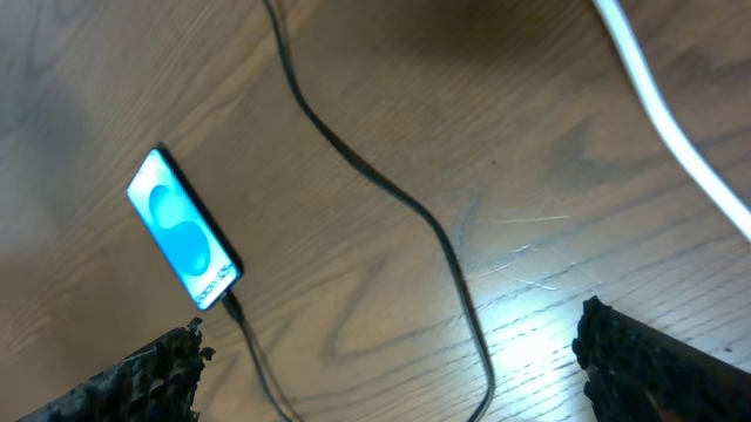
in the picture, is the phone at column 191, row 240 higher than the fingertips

yes

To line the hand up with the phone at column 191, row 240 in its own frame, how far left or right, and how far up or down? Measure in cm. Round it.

left: 17 cm, then down: 11 cm

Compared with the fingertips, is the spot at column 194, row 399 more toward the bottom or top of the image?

bottom

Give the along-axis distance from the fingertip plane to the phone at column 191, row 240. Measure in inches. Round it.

10 in

